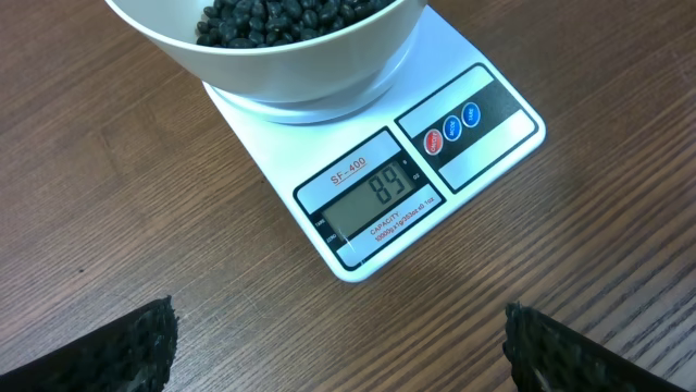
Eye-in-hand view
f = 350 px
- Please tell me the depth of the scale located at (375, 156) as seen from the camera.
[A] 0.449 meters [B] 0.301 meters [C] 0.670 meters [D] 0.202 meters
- [D]
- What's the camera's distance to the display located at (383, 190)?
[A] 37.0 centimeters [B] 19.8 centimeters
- [B]
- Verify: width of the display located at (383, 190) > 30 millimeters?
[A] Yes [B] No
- [B]
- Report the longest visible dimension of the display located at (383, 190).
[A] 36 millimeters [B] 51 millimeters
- [B]
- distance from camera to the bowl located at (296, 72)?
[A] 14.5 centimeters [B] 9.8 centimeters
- [A]
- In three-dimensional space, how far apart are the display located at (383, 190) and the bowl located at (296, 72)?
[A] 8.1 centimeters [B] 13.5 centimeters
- [A]
